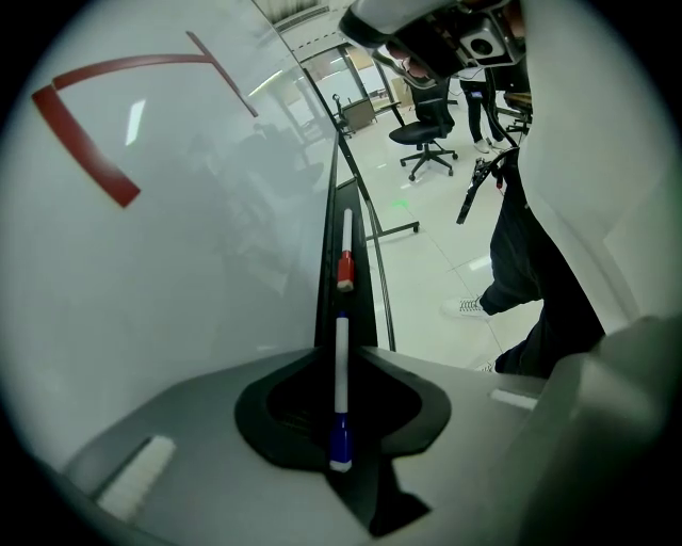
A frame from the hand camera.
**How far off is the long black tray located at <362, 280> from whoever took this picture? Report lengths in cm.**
14.5 cm or so.

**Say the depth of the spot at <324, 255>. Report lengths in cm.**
17.2 cm.

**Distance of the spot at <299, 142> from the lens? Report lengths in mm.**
It's roughly 188 mm from the lens.

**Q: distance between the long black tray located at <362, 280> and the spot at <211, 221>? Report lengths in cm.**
About 12.0 cm.

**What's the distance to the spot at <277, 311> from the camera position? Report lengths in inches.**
About 3.6 in.

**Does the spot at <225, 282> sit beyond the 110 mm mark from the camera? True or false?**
false

